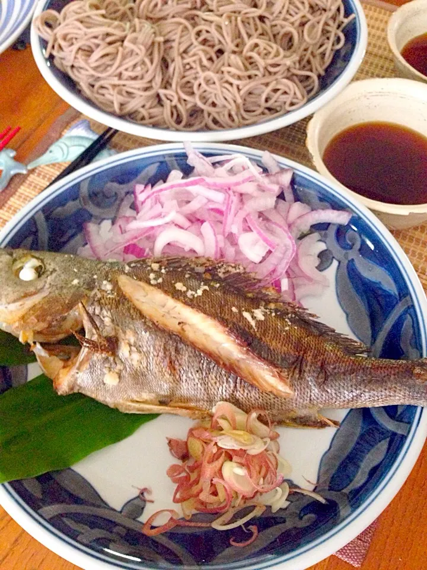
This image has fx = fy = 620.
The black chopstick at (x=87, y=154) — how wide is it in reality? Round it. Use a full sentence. Width-wise, the black chopstick at (x=87, y=154) comes in at 0.01 m.
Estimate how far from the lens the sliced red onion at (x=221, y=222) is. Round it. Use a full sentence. In this image, the depth of the sliced red onion at (x=221, y=222) is roughly 0.39 m.
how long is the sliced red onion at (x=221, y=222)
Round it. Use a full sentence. The actual length of the sliced red onion at (x=221, y=222) is close to 0.16 m.
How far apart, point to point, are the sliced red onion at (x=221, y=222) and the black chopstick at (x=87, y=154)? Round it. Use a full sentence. The real-world distance between the sliced red onion at (x=221, y=222) and the black chopstick at (x=87, y=154) is approximately 0.11 m.
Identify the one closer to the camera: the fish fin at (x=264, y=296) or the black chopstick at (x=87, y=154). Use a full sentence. Of the fish fin at (x=264, y=296) and the black chopstick at (x=87, y=154), the camera is closer to the fish fin.
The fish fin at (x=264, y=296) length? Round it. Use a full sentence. At its longest, the fish fin at (x=264, y=296) measures roughly 0.13 m.
